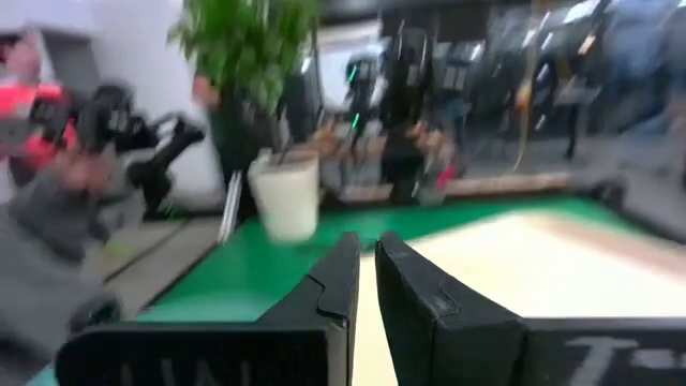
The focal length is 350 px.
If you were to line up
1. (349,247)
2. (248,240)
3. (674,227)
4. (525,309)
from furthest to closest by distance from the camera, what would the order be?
(248,240), (674,227), (525,309), (349,247)

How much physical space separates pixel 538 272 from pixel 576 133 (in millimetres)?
3890

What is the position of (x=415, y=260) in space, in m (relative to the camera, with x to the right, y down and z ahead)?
(0.018, 0.016, 0.083)

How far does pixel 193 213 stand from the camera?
2.868 ft

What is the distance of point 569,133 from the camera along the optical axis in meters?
3.593

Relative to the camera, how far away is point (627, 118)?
348.3 cm

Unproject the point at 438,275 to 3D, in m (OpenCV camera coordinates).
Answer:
(0.021, 0.018, 0.076)

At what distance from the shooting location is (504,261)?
1.596 ft

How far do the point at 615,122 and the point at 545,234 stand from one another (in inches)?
154.74

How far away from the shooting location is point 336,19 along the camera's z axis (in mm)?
2917

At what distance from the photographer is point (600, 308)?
1.209 feet

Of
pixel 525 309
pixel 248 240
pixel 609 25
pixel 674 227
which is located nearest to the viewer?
pixel 525 309

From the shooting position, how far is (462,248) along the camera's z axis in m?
0.529

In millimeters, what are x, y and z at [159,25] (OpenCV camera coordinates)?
(-1376, -1261, 2656)

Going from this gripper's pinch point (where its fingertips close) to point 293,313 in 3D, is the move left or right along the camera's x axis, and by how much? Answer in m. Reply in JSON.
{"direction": "left", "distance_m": 0.019}

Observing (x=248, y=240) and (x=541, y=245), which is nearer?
(x=541, y=245)

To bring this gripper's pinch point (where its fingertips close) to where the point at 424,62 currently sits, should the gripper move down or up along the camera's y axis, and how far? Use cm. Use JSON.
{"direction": "up", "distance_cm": 21.9}

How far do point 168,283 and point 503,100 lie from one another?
11.754 ft

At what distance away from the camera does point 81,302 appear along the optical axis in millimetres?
415

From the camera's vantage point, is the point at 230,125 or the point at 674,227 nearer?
the point at 674,227

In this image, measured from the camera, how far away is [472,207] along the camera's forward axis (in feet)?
2.335

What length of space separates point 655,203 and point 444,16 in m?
2.240

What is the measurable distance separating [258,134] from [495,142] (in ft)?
10.847

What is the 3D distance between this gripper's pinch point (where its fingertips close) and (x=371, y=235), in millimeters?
526

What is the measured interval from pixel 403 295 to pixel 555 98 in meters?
4.110

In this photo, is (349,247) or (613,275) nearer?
(349,247)

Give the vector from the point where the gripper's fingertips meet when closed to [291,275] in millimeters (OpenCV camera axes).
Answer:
(-82, 106, 408)
